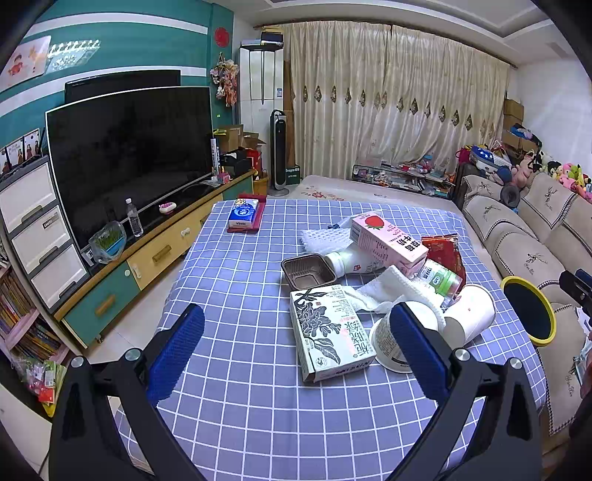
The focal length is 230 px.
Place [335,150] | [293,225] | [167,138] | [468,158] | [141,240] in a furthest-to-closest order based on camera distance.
1. [335,150]
2. [468,158]
3. [167,138]
4. [141,240]
5. [293,225]

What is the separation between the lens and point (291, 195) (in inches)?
80.67

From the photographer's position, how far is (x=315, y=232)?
1.432ft

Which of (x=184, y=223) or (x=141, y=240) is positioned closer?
(x=141, y=240)

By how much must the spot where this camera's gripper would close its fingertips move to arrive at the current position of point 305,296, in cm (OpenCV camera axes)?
(1.4, 3.1, 15.5)

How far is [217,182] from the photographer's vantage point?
5.905 feet

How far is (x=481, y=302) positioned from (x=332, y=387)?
0.226m

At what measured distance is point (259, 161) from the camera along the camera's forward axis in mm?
2332

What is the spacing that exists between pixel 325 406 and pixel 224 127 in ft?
7.729

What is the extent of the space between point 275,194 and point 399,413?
242.7 cm

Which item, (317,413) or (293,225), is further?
(293,225)

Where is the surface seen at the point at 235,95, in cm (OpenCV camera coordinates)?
(-62.5, -160.0, 201.4)

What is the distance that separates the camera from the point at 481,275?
13.71 inches

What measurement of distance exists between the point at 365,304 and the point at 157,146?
1675 mm

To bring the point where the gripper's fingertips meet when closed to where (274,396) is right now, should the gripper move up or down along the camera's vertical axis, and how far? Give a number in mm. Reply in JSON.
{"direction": "down", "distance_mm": 126}

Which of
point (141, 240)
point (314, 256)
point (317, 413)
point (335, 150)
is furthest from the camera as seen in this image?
point (335, 150)

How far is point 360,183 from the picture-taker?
2.447m

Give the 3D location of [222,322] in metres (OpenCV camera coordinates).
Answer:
(-0.096, 0.105, 0.281)

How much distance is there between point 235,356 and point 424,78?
3.104 metres

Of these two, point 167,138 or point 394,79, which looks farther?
point 394,79

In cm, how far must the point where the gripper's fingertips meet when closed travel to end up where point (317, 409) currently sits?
14.9

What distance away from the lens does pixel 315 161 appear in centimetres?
284.8

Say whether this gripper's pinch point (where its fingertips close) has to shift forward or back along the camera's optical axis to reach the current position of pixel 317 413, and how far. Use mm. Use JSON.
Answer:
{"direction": "forward", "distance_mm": 54}

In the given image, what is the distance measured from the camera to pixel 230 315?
0.292 metres

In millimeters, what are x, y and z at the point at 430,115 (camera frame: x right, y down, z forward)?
(1655, -1558, 2081)

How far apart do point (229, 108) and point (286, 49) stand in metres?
1.143

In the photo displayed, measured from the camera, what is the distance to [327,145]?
2704mm
